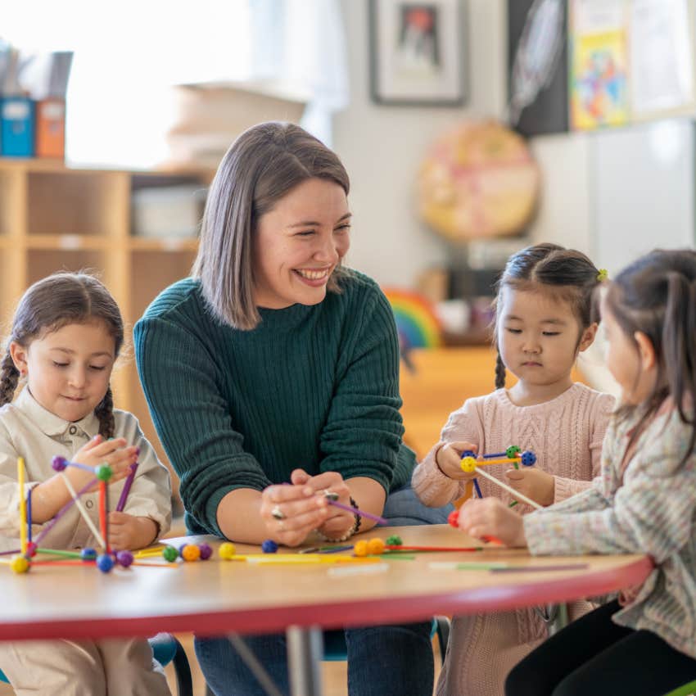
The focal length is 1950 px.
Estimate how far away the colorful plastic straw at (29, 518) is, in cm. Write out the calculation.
Opposite edges: (29, 489), (29, 541)
True size ≈ 5.5 cm
Size in pixels = 541 − 489 = 52 px
Distance = focal length × true size / size in pixels = 1950 × 5.5 / 52 = 206.2 cm
